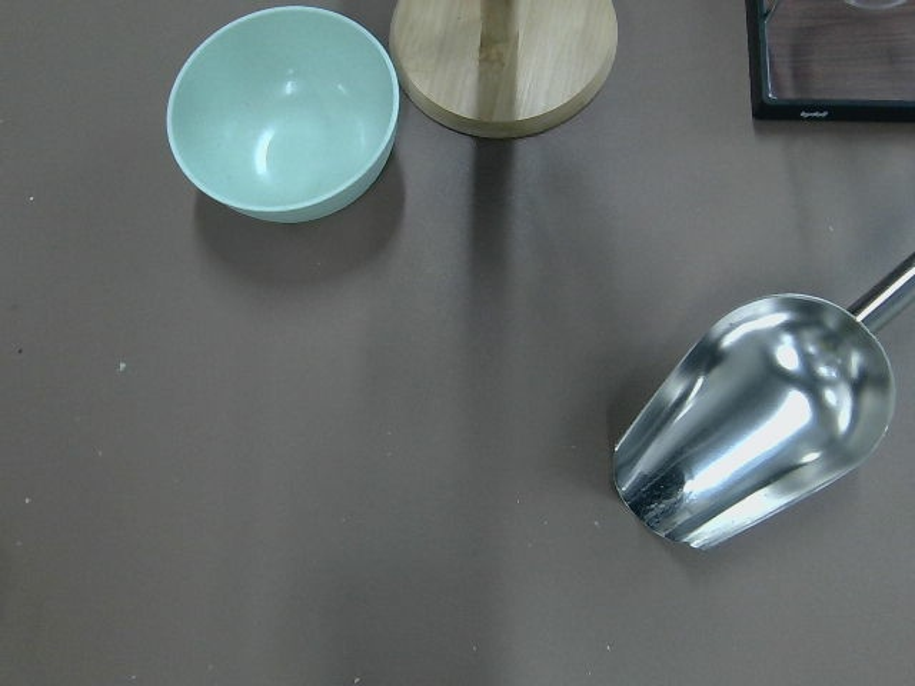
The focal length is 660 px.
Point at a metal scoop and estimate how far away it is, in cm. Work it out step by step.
Position in the image: (777, 403)
Edges: (617, 486), (880, 344)
Size in pixels = sqrt((880 - 617)^2 + (486 - 344)^2) = 299 px
Real size ≈ 15.0 cm
Depth = focal length * real size / size in pixels = 660 * 15.0 / 299 = 33.1 cm
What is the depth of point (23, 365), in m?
0.408
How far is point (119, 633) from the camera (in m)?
0.365
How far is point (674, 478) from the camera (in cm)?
35.4
